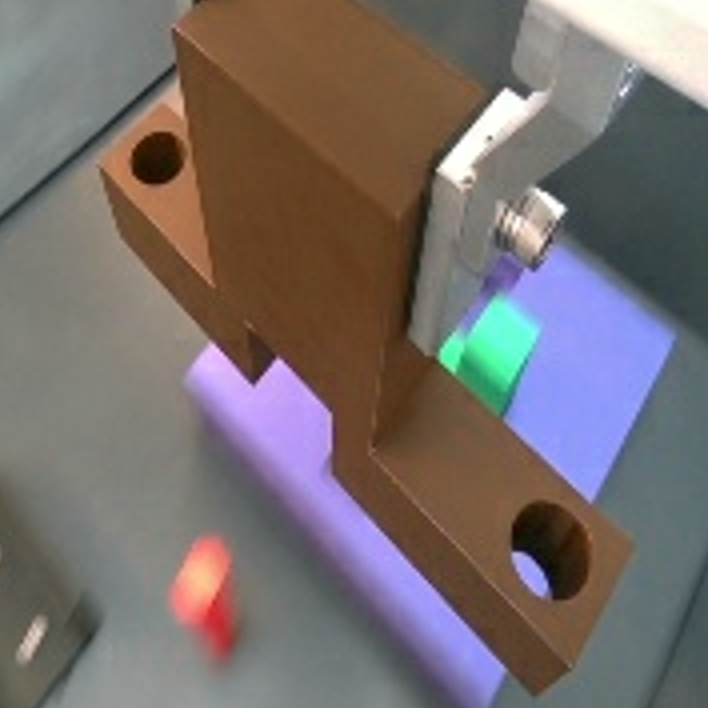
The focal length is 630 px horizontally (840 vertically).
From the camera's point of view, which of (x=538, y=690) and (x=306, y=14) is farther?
(x=538, y=690)

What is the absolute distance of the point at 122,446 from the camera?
429 millimetres

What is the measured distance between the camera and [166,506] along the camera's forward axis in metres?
0.415

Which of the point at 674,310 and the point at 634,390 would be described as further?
the point at 674,310

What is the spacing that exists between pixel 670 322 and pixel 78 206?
486 mm

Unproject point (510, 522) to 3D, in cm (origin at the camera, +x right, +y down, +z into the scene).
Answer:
(4.0, 3.2, 16.5)

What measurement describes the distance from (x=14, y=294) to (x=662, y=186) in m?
0.499

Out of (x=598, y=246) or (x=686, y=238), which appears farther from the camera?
(x=598, y=246)

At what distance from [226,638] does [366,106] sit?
297 mm

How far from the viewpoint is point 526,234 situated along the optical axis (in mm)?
111

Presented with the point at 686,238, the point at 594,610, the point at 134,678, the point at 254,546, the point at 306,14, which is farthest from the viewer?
the point at 686,238

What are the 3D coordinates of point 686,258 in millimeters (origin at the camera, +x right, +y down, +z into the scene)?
(246, -54, 486)

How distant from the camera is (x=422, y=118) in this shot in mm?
117

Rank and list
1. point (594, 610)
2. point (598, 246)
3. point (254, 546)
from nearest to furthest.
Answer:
point (594, 610) → point (254, 546) → point (598, 246)

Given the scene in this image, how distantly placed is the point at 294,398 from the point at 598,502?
0.216m

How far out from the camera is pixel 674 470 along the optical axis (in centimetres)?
45.9

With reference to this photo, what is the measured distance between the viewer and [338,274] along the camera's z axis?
128 mm

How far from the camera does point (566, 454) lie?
0.396m

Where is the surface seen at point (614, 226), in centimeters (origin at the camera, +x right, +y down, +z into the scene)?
(20.4, -7.6, 51.1)

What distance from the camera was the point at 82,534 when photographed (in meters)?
0.402

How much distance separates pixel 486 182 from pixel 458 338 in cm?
30.9

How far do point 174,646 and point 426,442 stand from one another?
10.74 inches

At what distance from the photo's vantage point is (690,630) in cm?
40.3
